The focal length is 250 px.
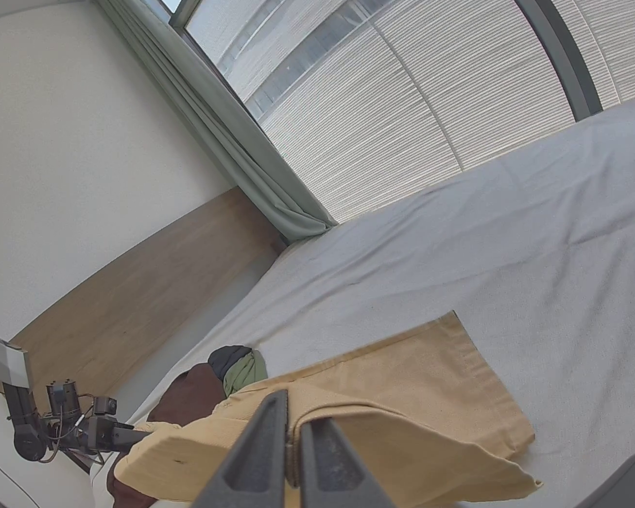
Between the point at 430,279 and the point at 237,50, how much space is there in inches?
61.50

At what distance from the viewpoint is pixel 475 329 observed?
320 mm

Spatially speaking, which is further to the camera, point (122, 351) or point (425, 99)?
point (425, 99)

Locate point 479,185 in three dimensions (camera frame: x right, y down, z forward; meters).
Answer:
(0.504, -0.210, 0.706)

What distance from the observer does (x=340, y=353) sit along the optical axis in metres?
0.444

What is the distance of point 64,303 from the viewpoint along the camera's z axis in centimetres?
63.8

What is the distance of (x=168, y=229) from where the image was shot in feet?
3.401

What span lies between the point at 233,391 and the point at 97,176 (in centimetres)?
111.5

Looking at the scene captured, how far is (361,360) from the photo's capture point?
38.8cm

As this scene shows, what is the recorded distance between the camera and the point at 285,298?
0.815 m

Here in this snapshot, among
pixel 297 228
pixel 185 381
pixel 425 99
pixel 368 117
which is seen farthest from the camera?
pixel 297 228

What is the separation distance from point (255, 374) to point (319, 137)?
1.110 meters

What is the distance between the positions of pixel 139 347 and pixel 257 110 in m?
1.312

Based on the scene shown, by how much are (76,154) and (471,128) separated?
1754 millimetres

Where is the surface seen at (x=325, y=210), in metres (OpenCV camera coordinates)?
(0.042, -0.234, 1.336)

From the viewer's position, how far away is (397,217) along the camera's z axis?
89.7 cm

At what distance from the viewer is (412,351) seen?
34.7cm

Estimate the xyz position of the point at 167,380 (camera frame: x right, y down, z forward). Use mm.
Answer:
(-501, 430, 707)

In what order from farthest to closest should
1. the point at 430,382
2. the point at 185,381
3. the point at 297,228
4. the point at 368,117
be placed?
1. the point at 297,228
2. the point at 368,117
3. the point at 185,381
4. the point at 430,382

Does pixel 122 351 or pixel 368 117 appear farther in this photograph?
pixel 368 117

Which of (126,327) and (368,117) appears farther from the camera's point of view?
(368,117)

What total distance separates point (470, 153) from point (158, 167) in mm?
1478

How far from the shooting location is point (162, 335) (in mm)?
865
